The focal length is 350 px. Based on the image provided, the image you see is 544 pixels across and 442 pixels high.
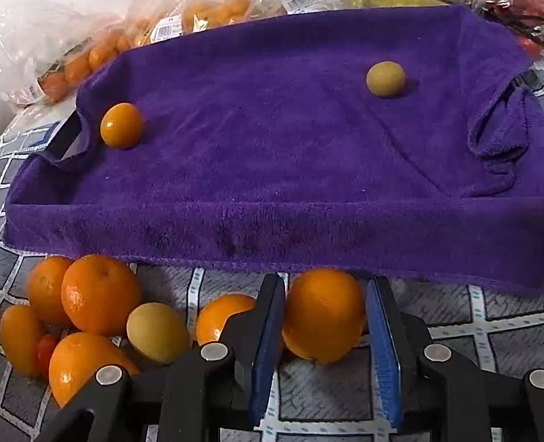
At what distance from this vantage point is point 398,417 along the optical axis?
0.07m

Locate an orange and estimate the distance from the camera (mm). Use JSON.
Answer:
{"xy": [322, 314], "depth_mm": 118}

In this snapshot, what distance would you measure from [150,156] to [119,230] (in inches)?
3.46

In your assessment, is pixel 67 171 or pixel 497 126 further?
pixel 67 171

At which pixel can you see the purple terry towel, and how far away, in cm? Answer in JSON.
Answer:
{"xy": [274, 152], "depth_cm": 20.5}

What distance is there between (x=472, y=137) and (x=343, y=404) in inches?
5.48

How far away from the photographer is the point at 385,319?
91mm

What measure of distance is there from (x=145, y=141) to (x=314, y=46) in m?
0.15

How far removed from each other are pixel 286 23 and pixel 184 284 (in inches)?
8.69

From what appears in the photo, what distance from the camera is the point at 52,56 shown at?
1.039ft

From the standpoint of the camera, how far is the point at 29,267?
21.0 centimetres

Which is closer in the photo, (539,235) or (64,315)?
(539,235)

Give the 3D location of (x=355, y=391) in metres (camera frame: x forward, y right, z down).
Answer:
(0.118, 0.029, 0.064)

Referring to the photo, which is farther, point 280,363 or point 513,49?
point 513,49

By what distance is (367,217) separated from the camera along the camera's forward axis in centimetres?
12.5

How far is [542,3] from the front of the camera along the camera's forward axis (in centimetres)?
20.4

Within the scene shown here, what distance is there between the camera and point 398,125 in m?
0.19

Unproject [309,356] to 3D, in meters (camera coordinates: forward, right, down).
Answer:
(0.124, 0.013, 0.051)

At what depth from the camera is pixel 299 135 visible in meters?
0.21
